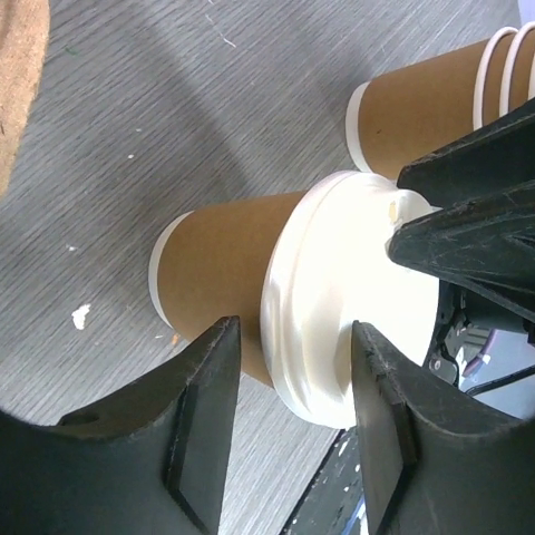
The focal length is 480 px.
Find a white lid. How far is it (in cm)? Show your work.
Position in the image: (334, 283)
Edges: (324, 425), (375, 174)
Apparent size = √((375 - 324)² + (425 - 174)²) = 256 px
True size ≈ 8.1 cm
Distance from the camera = focal length × true size / apparent size = 480 × 8.1 / 256 = 15.2 cm
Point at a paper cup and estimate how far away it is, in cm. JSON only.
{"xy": [211, 256], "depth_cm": 16.9}
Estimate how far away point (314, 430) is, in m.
0.31
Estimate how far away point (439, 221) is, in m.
0.15
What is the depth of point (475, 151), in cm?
16.4
